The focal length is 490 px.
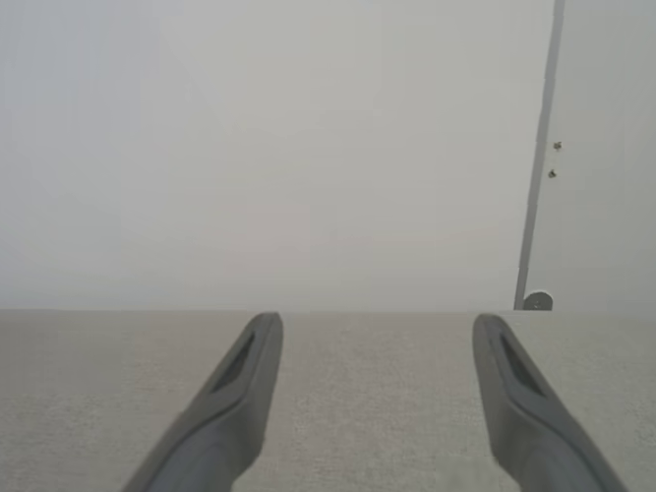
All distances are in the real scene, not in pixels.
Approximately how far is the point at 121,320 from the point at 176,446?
0.42 meters

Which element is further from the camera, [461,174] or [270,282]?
[270,282]

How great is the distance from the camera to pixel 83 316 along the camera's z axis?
1.566 ft

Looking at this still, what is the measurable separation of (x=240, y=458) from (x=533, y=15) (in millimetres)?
571

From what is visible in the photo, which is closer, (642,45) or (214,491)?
(214,491)

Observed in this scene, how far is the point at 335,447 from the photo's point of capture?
27.9 centimetres

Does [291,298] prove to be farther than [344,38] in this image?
Yes

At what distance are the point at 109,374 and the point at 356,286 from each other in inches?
13.92

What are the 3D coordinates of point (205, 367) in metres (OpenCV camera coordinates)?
(-0.092, 0.091, 0.366)

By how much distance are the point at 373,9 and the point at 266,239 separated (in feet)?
0.97

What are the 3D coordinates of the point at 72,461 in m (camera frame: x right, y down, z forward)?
(-0.148, 0.124, 0.282)

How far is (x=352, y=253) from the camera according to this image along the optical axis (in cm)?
63.6

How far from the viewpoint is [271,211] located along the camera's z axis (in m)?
0.63

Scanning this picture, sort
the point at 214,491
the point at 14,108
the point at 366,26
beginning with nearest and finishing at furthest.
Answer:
the point at 214,491 → the point at 366,26 → the point at 14,108

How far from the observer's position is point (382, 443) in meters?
0.28

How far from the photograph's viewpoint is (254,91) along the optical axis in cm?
57.5

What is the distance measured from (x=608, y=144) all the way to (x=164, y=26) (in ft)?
1.81

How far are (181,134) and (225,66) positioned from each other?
0.316 feet

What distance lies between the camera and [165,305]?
27.14 inches

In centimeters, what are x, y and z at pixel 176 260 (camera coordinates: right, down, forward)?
(-20.0, 2.0, 66.4)

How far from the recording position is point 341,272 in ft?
2.13

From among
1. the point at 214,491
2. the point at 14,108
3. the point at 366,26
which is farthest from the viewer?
the point at 14,108

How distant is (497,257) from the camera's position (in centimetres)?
61.8
